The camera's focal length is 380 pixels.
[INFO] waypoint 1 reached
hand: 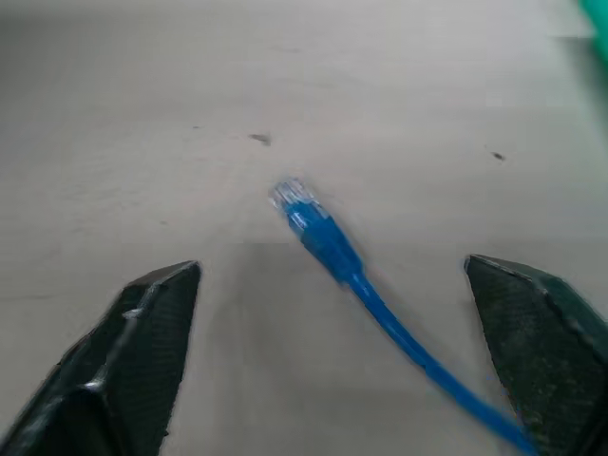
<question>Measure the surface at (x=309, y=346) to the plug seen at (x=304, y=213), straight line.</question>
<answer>1.7 inches</answer>
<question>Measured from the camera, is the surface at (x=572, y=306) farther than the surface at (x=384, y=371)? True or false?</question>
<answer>false</answer>
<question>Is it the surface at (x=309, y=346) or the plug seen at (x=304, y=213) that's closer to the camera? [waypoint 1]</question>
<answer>the surface at (x=309, y=346)</answer>
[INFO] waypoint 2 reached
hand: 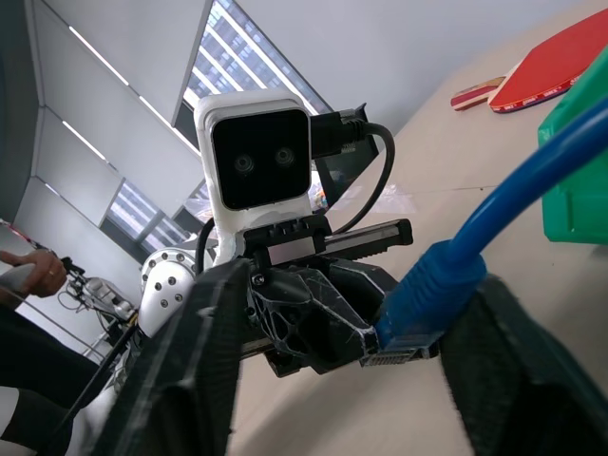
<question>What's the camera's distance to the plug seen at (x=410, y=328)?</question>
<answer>2.9 inches</answer>
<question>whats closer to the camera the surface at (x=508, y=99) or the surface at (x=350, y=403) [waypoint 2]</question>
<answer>the surface at (x=350, y=403)</answer>
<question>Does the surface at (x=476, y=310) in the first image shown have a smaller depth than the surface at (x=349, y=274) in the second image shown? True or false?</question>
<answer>true</answer>
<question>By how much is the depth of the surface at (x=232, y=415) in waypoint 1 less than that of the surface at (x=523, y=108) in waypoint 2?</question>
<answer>13.7 inches</answer>
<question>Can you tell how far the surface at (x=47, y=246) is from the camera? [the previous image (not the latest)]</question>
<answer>4.8 inches</answer>
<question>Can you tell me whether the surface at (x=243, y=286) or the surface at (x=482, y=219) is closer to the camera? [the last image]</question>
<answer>the surface at (x=482, y=219)</answer>
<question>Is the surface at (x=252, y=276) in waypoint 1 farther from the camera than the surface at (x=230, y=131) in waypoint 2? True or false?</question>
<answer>false</answer>
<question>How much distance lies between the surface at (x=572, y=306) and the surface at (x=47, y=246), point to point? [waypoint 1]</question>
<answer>5.6 inches</answer>
